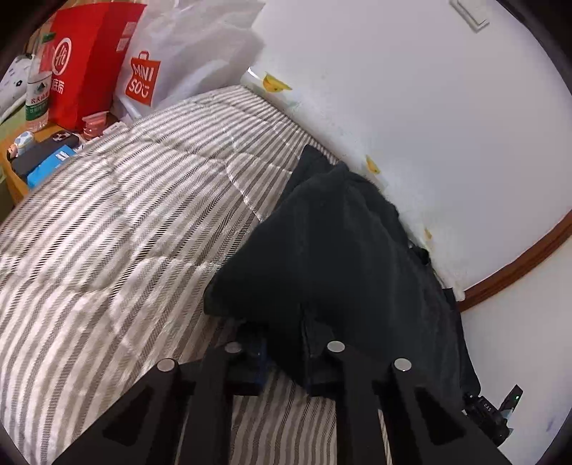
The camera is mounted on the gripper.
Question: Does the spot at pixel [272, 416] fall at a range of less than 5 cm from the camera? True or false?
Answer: false

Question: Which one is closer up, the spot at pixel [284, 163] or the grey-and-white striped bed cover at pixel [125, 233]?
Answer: the grey-and-white striped bed cover at pixel [125, 233]

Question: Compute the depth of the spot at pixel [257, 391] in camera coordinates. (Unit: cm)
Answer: 6.7 cm

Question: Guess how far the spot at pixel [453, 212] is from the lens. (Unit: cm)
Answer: 43.8 cm

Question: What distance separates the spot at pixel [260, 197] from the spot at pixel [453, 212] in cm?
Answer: 52.5 cm

